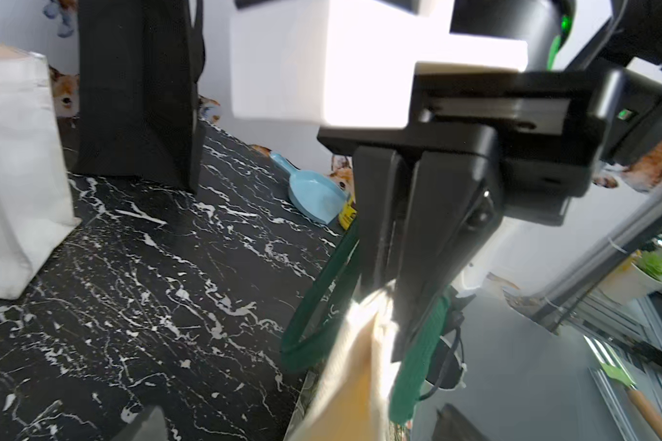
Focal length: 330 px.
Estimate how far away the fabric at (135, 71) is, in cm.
46.5
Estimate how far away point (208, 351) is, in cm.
41.4
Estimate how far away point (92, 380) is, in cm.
35.1
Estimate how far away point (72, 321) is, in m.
0.388
